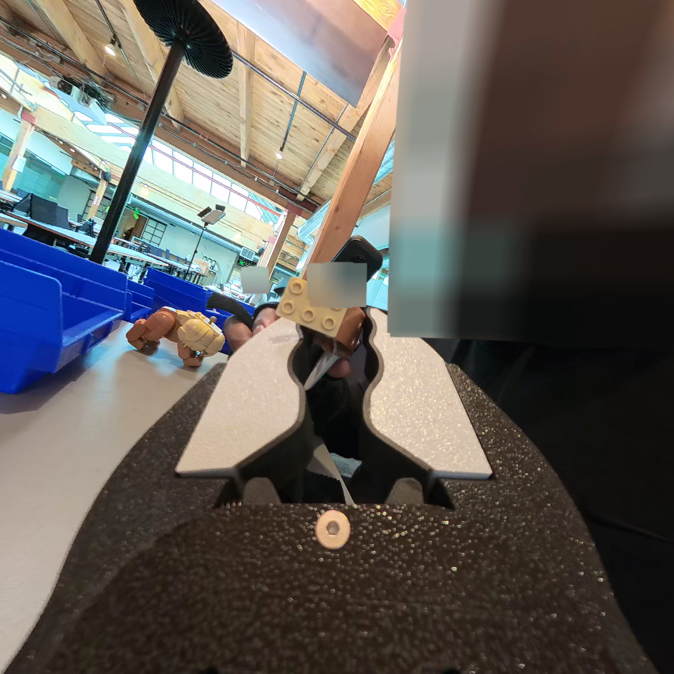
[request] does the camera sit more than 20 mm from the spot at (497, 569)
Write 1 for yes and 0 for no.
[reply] 1
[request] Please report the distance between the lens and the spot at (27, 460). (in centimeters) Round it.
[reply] 18 cm
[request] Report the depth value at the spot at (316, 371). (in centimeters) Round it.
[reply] 22 cm
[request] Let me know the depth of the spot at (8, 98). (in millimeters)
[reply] 4707 mm
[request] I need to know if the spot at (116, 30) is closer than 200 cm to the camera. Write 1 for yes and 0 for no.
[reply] 0
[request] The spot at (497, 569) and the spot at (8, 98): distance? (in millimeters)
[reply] 8246 mm
